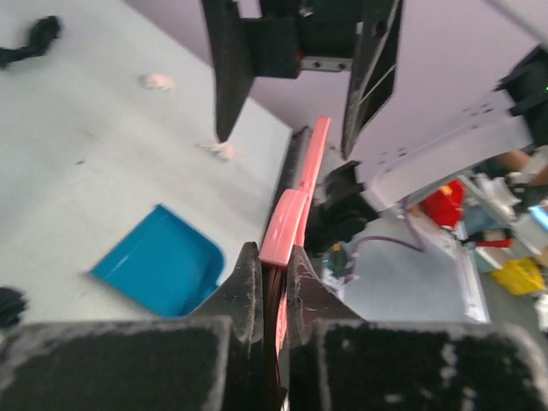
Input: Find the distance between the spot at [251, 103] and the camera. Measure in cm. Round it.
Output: 73 cm from the camera.
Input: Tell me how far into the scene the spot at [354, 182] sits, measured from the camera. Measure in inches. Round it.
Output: It's about 19 in away.
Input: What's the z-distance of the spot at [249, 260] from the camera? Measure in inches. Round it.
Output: Maybe 4 in.
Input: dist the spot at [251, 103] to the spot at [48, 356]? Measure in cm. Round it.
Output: Close to 74 cm.
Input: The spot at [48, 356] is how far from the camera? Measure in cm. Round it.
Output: Around 3 cm.
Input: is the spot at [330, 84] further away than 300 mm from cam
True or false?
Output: true
